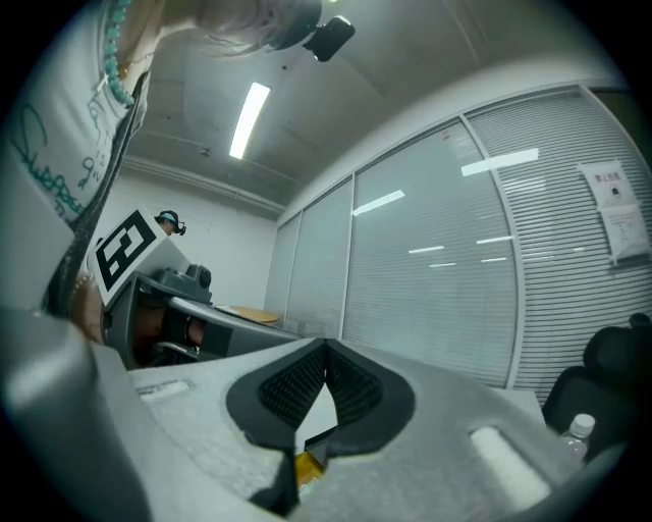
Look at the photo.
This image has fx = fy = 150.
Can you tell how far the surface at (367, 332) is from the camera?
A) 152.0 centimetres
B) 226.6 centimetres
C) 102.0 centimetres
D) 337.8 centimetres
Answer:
C
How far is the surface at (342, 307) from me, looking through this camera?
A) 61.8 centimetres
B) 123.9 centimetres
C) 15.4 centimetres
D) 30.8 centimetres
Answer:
B
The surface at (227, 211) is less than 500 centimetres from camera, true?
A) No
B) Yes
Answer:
B
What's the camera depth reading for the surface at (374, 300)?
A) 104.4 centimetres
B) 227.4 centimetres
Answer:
A
